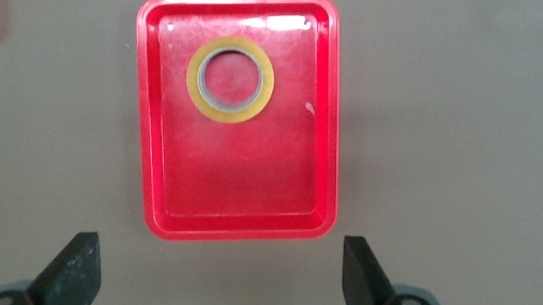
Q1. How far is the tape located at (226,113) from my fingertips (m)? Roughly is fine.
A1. 0.37 m.

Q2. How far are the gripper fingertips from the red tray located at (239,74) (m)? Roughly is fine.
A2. 0.42 m.

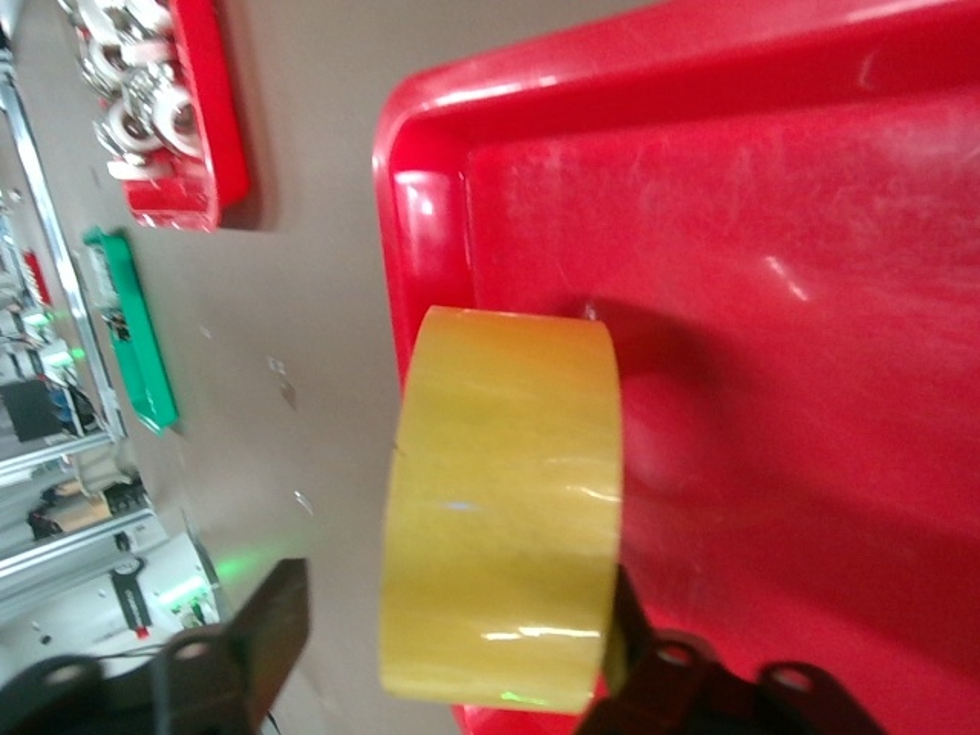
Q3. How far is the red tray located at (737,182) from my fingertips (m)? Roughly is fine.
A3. 0.13 m.

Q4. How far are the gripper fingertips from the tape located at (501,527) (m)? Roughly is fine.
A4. 0.05 m.

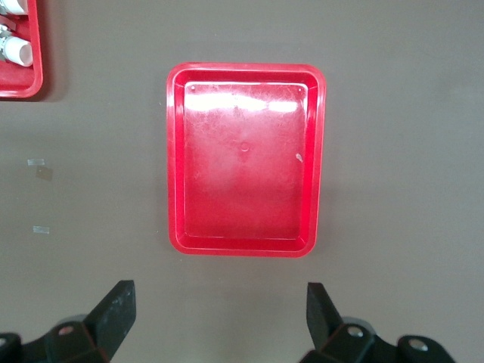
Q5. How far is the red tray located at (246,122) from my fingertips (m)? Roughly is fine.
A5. 0.39 m.

